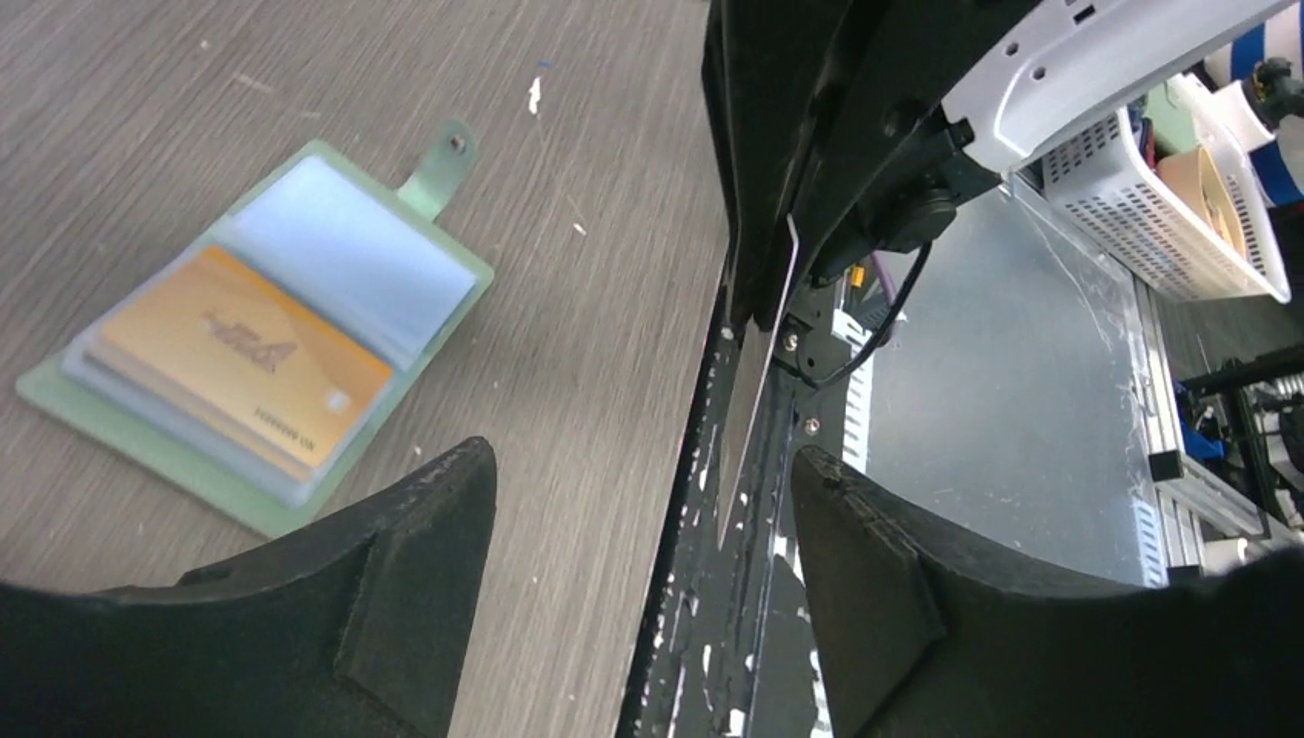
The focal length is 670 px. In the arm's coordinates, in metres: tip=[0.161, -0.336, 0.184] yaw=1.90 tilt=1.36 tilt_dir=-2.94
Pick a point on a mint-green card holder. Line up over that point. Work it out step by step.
Mint-green card holder: at (248, 362)
Where the gripper would land: (448, 566)
Gap right in the image ~ -0.090 m
Gap up in the image ~ 0.064 m
Image right, in the arm's axes = (cos(yaw), sin(yaw)) = (cos(1.90), sin(1.90)) = (-0.323, 0.946)
Image up, in the arm's axes = (-sin(yaw), cos(yaw)) = (-0.946, -0.323)
Move = gap right * image right + gap up * image up = -0.090 * (-0.323, 0.946) + 0.064 * (-0.946, -0.323) = (-0.031, -0.106) m
Goal = tip + move = (0.161, -0.336) + (-0.031, -0.106) = (0.130, -0.442) m
Length of the move = sqrt((-0.031)**2 + (-0.106)**2) = 0.110 m
Already lined up (within 0.02 m)? 0.110 >= 0.02, so no
